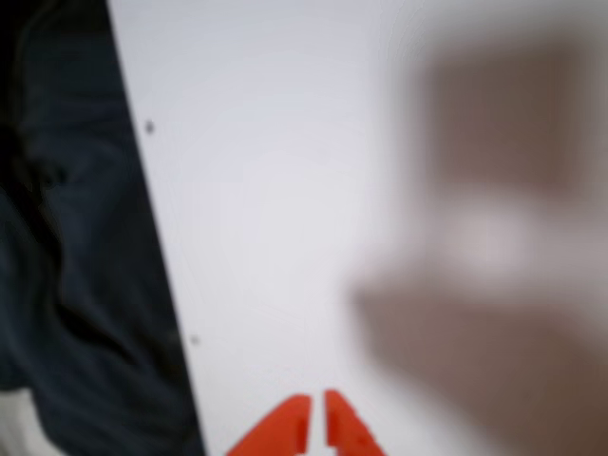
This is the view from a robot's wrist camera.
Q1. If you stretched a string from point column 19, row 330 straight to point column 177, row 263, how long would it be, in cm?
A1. 34.7

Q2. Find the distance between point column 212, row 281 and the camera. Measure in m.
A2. 0.218

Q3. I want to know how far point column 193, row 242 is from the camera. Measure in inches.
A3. 8.6

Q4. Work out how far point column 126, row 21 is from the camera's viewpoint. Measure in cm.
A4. 18.5

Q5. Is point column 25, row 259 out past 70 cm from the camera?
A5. No.

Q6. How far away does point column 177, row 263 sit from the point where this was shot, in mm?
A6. 242

